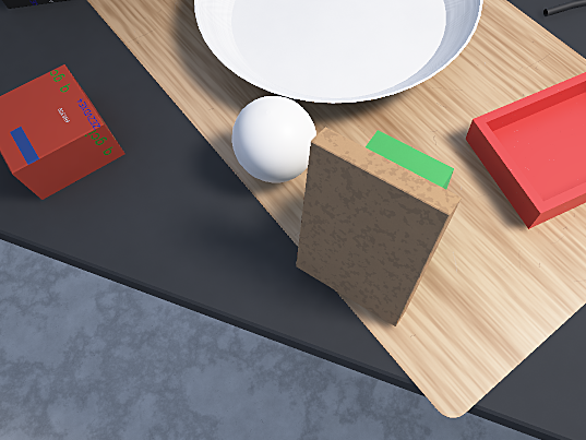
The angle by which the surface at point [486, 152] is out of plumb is 0 deg.
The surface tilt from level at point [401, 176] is 17 deg.
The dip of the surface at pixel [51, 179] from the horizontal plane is 90 deg.
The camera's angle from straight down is 28 deg.
